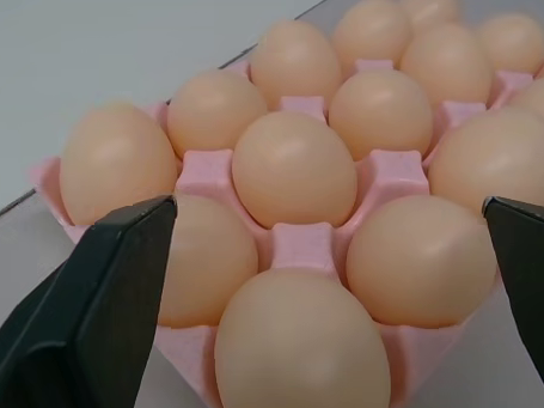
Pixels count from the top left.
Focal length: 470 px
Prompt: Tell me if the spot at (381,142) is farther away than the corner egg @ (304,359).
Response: yes

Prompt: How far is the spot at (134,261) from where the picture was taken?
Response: Depth: 7.8 cm.

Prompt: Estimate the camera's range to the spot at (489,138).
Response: 14.9 cm, roughly.

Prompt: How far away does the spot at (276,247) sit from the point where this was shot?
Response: Estimated at 13.8 cm.

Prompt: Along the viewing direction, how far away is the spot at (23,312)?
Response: Looks like 6.5 cm.

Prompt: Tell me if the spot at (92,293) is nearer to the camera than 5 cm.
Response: no

